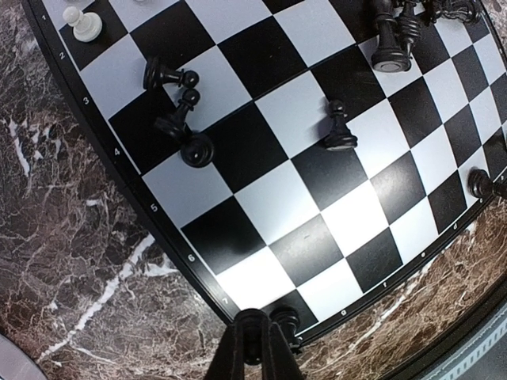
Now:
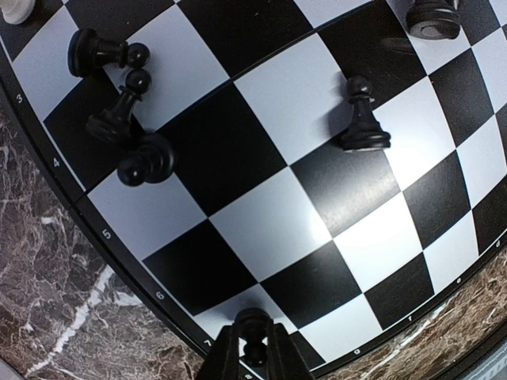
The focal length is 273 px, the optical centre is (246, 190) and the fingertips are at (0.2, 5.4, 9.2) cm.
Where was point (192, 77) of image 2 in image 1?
[227, 96]
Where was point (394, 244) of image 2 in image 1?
[365, 219]
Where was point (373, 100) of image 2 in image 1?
[346, 115]
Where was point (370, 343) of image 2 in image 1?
[354, 304]
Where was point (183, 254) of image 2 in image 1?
[213, 223]
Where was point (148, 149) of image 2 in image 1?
[199, 142]
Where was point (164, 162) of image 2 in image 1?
[208, 153]
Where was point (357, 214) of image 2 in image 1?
[337, 194]
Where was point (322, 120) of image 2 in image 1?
[312, 129]
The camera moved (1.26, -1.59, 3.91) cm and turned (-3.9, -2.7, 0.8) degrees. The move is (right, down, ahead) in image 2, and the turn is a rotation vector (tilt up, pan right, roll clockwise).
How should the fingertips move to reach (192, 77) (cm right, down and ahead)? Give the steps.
In image 1: (227, 96)
Lens distortion: small
Corrected for the turn = (227, 96) rotated by (3.9, 2.7, -0.8) degrees = (238, 75)
Shift in x = 238 - 192 = 46 px
Pixels from centre = 238 - 246 = -8 px
Depth = (focal length * move right - pixels from centre * move ahead) / shift = (273 * 1.26 - (-8) * 3.91) / 46 = (343.98 - (-31.28)) / 46 = 375.26 / 46 = 8.2 cm
Right of the camera: about -1.8 cm
Down from the camera: about -3.7 cm
Offset = (right, down, depth) - fingertips = (-1.8, -3.7, 8.2) - (0.2, 5.4, 9.2) = (-2.0, -9.1, -1.0) cm
Is that point where the fingertips would close? no
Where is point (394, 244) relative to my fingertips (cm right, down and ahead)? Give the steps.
In image 1: (365, 219)
Lens distortion: significant, but it mostly cancels in the depth
Corrected for the turn = (365, 219) rotated by (3.9, 2.7, -0.8) degrees = (380, 199)
Shift in y = 199 - 244 = -45 px
Pixels from centre = 199 - 190 = 9 px
Depth = (focal length * move down - pixels from centre * move ahead) / shift = (273 * (-1.59) - 9 * 3.91) / (-45) = (-434.07 - 35.19) / (-45) = -469.26 / (-45) = 10.4 cm
Right of the camera: about 6.3 cm
Down from the camera: about 2.3 cm
Offset = (right, down, depth) - fingertips = (6.3, 2.3, 10.4) - (0.2, 5.4, 9.2) = (6.1, -3.1, 1.2) cm
Is that point where the fingertips would close? no
